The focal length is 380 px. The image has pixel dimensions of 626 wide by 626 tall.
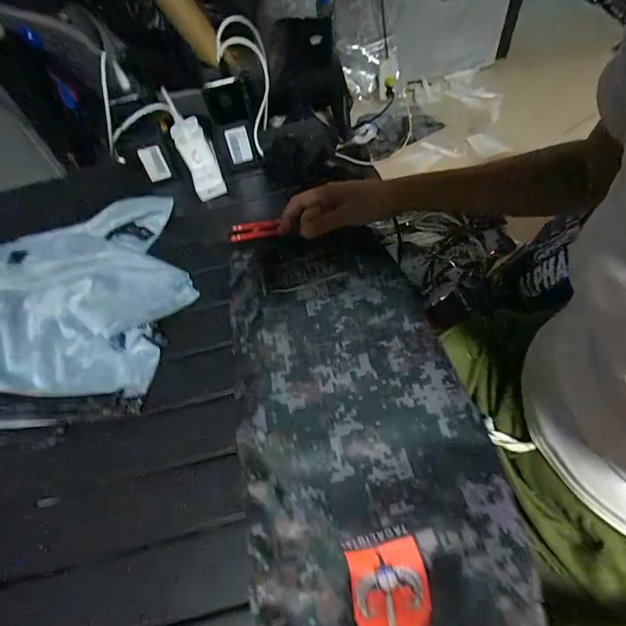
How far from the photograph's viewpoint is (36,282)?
462 millimetres

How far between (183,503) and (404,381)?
229 millimetres

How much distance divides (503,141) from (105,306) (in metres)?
1.359

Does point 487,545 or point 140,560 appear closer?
point 487,545

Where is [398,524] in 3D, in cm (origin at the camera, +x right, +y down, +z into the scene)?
(6.5, 16.0, 28.5)

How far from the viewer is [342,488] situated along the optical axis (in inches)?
12.39

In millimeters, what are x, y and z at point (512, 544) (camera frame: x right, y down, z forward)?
(140, 162, 263)

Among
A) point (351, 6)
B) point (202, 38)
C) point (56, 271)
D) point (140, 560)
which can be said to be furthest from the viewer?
point (351, 6)

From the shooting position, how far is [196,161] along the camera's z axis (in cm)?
55.1

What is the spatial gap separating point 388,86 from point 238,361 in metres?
1.282

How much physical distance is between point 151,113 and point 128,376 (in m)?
0.347

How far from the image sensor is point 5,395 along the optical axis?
388 millimetres

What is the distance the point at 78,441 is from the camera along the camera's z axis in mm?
370

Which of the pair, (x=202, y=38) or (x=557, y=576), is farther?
(x=202, y=38)

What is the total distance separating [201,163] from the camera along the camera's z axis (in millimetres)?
551

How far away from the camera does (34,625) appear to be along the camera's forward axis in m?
0.295

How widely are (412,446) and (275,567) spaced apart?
147mm

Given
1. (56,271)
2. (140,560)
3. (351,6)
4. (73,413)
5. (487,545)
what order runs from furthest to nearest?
(351,6)
(56,271)
(73,413)
(140,560)
(487,545)

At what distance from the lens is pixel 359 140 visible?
1.248m

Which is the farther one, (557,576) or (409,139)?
(409,139)

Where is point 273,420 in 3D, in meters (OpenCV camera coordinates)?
(-0.037, 0.099, 0.347)

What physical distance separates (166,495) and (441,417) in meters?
0.259

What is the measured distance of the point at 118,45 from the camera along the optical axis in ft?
3.561
